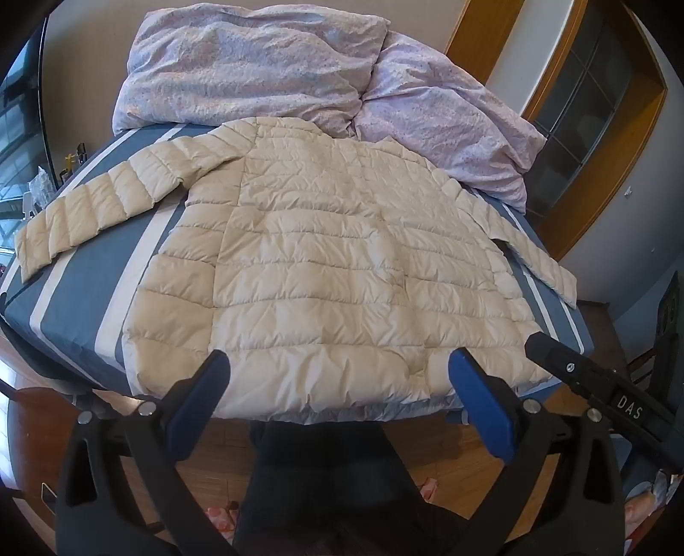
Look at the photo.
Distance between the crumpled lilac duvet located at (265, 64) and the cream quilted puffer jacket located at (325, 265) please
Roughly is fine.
About 52 centimeters
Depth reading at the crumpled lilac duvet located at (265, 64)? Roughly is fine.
About 43 centimeters
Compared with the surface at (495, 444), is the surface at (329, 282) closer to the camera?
No
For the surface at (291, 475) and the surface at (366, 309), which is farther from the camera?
The surface at (291, 475)
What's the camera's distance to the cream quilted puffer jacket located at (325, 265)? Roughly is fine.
About 27 centimeters
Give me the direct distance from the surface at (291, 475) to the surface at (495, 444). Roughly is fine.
About 40 centimeters
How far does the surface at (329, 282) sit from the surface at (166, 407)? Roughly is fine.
About 20 centimeters
